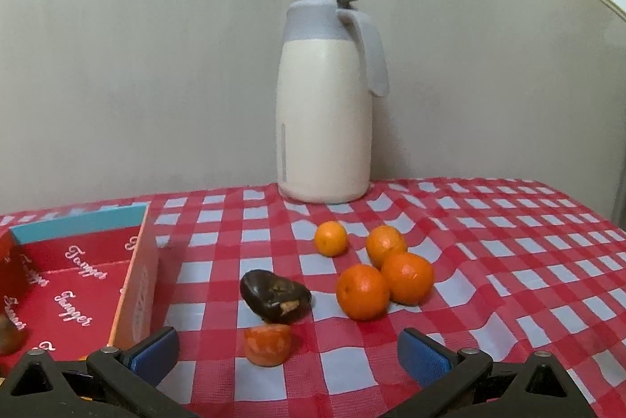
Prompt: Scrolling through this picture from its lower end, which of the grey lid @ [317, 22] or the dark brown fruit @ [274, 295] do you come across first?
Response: the dark brown fruit

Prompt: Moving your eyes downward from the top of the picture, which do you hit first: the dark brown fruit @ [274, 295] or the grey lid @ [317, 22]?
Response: the grey lid

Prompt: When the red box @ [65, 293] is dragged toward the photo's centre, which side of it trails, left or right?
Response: left

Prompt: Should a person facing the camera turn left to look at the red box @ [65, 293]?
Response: no

